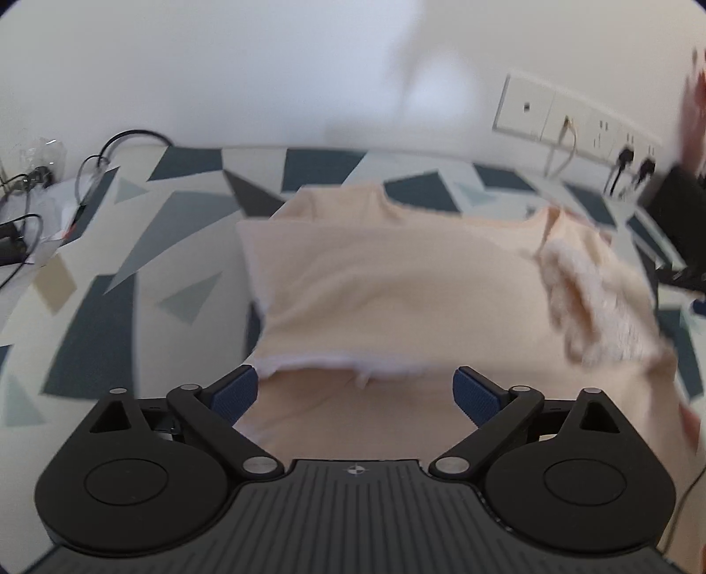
1. Hey, which is nearer the camera, the point at (x=569, y=260) or the point at (x=264, y=19)? Answer in a sentence.
In the comparison between the point at (x=569, y=260) and the point at (x=264, y=19), the closer to the camera is the point at (x=569, y=260).
2. What's the camera's distance to the point at (x=449, y=204)? Answer in a sentence.
The camera is separated from the point at (x=449, y=204) by 14.2 in.
3. If I drew a straight line from the point at (x=264, y=19) to the point at (x=110, y=207), how long would it be? Answer in a sentence.
The point at (x=264, y=19) and the point at (x=110, y=207) are 11.8 in apart.
4. What's the camera depth reading for the point at (x=214, y=154)? Answer in a sentence.
In this image, the depth of the point at (x=214, y=154) is roughly 15.6 in.
